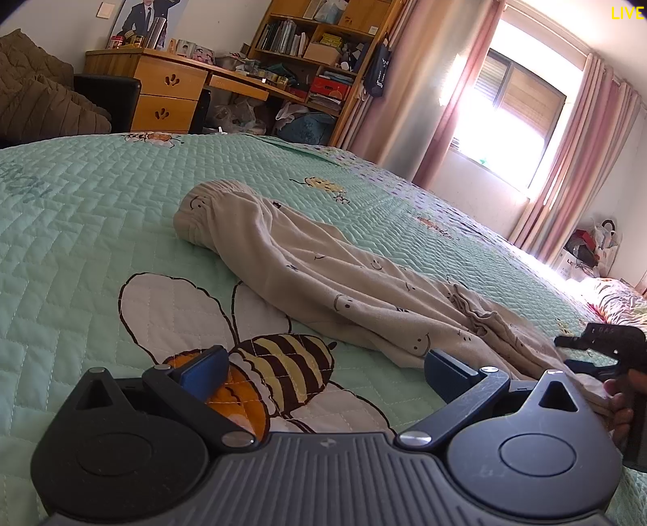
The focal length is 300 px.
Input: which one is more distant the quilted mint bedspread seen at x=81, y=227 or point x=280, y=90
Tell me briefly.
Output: Point x=280, y=90 is deeper.
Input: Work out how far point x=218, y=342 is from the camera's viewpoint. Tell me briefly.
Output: Roughly 14.6 centimeters.
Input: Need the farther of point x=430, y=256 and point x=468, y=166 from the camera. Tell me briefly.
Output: That would be point x=468, y=166.
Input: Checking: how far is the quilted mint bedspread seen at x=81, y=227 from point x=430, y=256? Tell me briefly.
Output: Straight line: 43.1 centimeters.
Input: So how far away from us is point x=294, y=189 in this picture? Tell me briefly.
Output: 45.4 centimeters, roughly.
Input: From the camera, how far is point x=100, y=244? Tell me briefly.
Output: Estimated at 15.7 centimeters.
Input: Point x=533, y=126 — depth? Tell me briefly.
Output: Its depth is about 226.5 centimeters.
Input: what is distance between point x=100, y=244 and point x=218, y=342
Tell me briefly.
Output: ~10.9 centimeters
